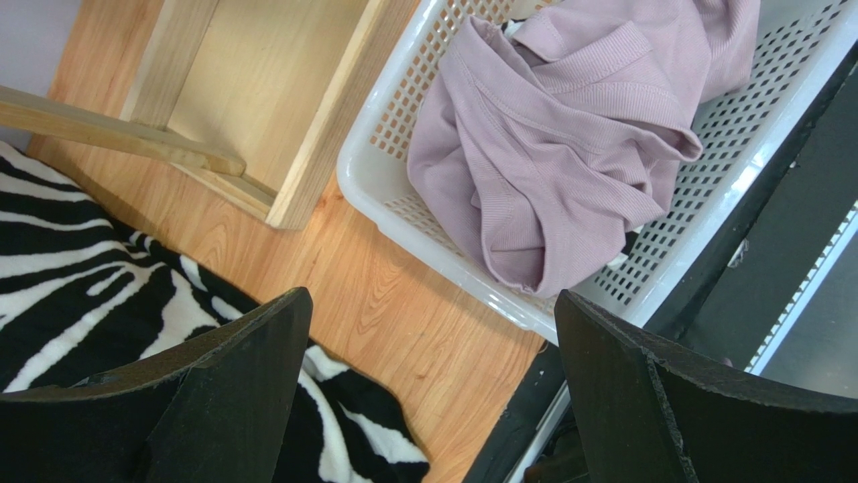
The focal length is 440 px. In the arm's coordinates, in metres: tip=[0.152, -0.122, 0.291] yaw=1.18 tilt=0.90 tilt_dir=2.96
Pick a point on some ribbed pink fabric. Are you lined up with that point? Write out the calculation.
Ribbed pink fabric: pixel (552, 139)
Going straight down, the gripper lands at: (495, 273)
Offset right in the picture ≈ 0.040 m
Offset up in the picture ≈ 0.093 m
Picture right, in the arm's axes = (cos(yaw), sin(yaw)) = (cos(1.18), sin(1.18)) = (0.381, 0.925)
Picture up, in the arm's axes = (-sin(yaw), cos(yaw)) = (-0.925, 0.381)
Move = offset right × picture right + offset up × picture up = 0.040 × (0.381, 0.925) + 0.093 × (-0.925, 0.381) = (-0.071, 0.072) m
Goal = tip + move = (0.152, -0.122) + (-0.071, 0.072) = (0.081, -0.050) m
Distance to move = √((-0.071)² + 0.072²) = 0.101 m
Lined up (within 0.02 m)? 0.101 ≥ 0.02, so no
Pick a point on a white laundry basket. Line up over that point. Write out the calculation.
White laundry basket: pixel (746, 121)
Going straight down, the gripper lands at: (495, 273)
Offset right in the picture ≈ 0.174 m
Offset up in the picture ≈ 0.110 m
Picture right, in the arm's axes = (cos(yaw), sin(yaw)) = (cos(1.18), sin(1.18)) = (0.381, 0.925)
Picture up, in the arm's axes = (-sin(yaw), cos(yaw)) = (-0.925, 0.381)
Move = offset right × picture right + offset up × picture up = 0.174 × (0.381, 0.925) + 0.110 × (-0.925, 0.381) = (-0.035, 0.203) m
Goal = tip + move = (0.152, -0.122) + (-0.035, 0.203) = (0.117, 0.081) m
Distance to move = √((-0.035)² + 0.203²) = 0.206 m
Lined up before the move (within 0.02 m)? 0.206 ≥ 0.02, so no
